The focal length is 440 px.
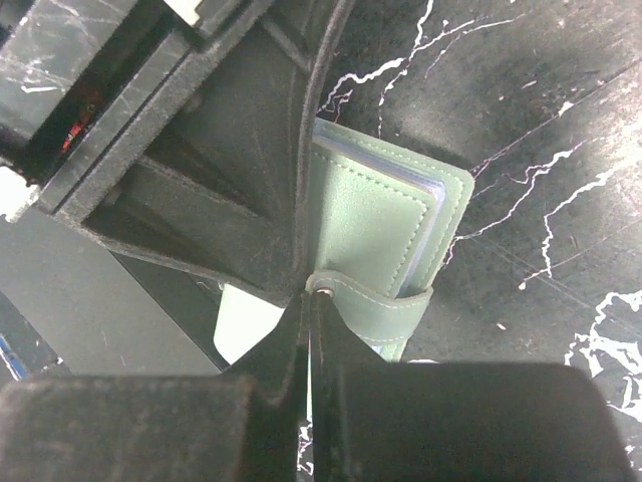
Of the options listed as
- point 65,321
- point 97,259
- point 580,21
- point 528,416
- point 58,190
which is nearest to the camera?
point 528,416

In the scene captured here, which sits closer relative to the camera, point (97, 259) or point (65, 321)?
point (97, 259)

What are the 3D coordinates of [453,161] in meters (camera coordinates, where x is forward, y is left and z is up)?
(0.148, -0.045, 0.027)

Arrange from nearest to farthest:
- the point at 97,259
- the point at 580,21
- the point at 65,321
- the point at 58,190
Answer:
the point at 58,190 < the point at 580,21 < the point at 97,259 < the point at 65,321

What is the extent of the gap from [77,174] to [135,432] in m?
0.07

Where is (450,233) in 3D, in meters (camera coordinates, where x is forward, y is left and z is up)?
(0.149, -0.044, 0.003)

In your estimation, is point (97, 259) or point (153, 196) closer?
point (153, 196)

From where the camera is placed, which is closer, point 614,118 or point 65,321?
point 614,118

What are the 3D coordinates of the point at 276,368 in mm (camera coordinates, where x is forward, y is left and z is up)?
(85, 9, -25)

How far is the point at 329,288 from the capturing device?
145 mm

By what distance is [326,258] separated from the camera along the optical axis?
5.92 inches

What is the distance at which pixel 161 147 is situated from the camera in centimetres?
10.0

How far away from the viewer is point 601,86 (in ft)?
0.41

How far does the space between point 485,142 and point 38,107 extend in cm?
12.3

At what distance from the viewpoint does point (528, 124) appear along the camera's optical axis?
0.14m

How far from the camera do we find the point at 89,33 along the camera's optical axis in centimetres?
6.8

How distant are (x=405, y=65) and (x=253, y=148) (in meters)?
0.07

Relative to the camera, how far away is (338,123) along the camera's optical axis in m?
0.16

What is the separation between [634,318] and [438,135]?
0.09 meters

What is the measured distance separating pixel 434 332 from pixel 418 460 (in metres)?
0.14

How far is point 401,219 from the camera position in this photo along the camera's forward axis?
0.14 metres

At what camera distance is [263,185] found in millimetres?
120

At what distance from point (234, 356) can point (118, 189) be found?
99mm
